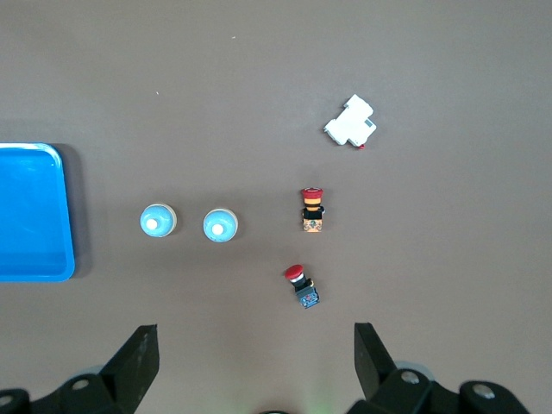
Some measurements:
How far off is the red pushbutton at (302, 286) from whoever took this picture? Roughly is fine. 63 cm
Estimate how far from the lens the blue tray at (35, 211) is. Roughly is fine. 64 cm
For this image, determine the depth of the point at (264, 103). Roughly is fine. 60 cm
